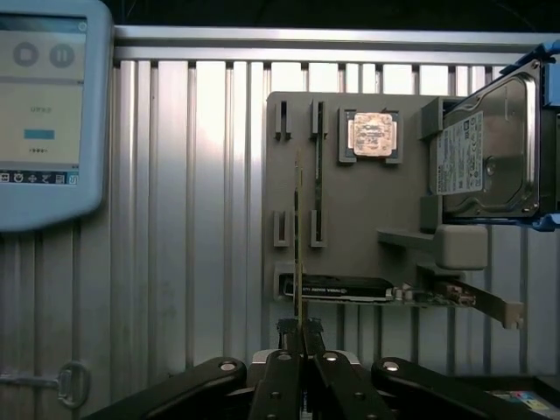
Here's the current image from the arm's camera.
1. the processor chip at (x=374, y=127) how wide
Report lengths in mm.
43 millimeters
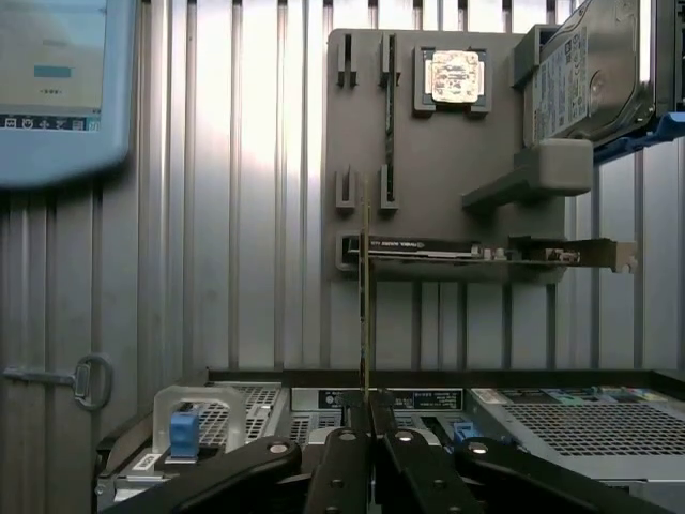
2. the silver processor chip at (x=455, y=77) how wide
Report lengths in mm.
47 millimeters
